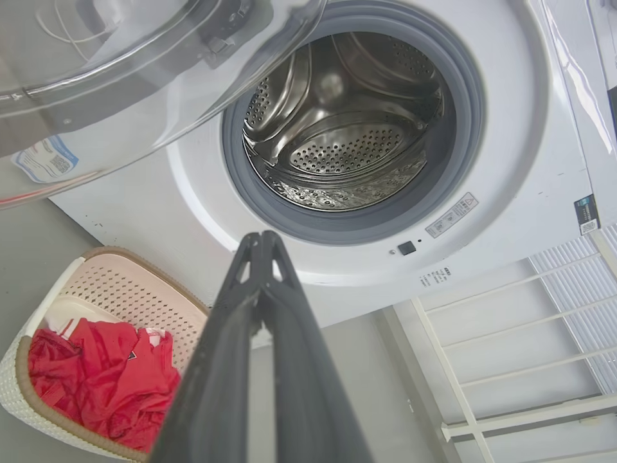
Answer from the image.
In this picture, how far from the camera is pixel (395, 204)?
0.524 metres
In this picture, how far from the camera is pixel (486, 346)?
1.570 metres
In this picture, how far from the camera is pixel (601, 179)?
0.448 metres
